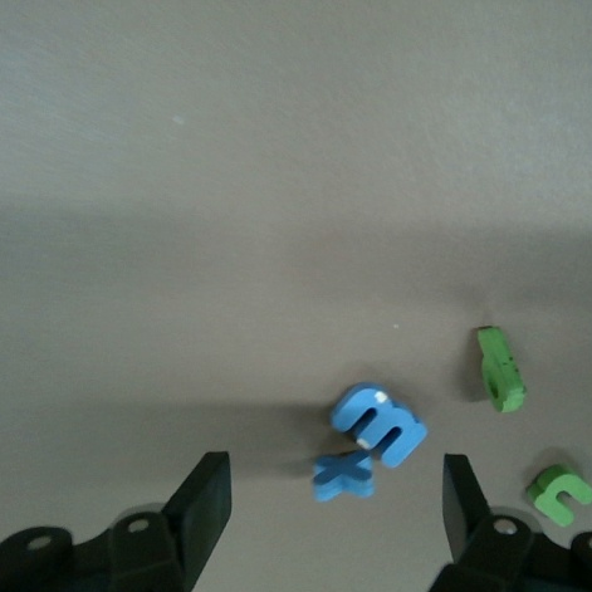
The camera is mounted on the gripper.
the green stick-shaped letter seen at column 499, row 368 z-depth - 19 centimetres.
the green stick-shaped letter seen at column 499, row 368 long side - 4 centimetres.
